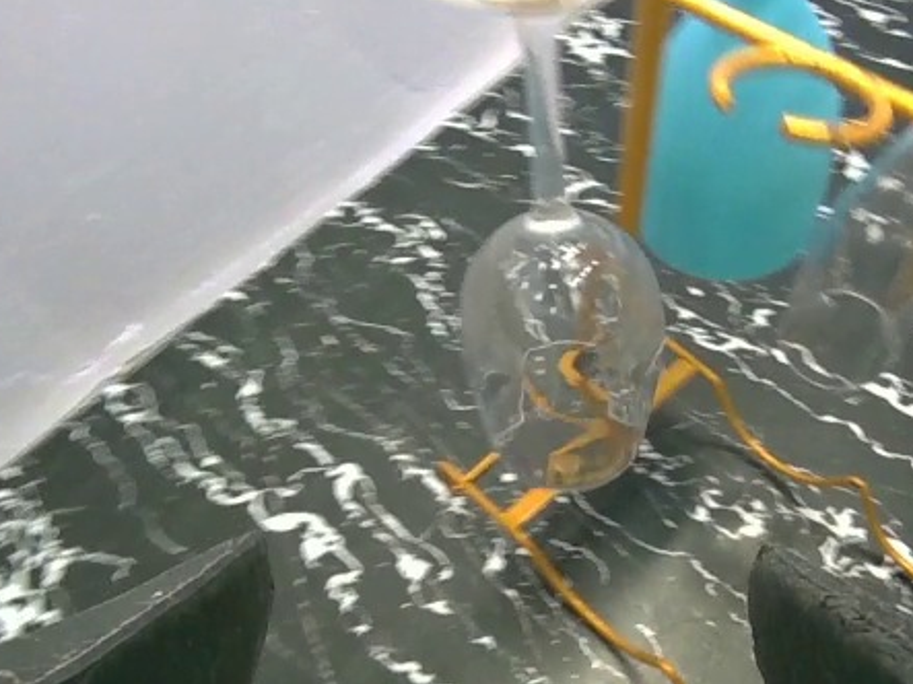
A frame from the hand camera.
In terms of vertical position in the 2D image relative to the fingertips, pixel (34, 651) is further down.
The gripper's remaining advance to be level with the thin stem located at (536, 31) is 11.8 cm.
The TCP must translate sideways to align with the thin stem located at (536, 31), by 0.6 cm right.
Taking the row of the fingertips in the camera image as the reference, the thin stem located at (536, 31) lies above it.
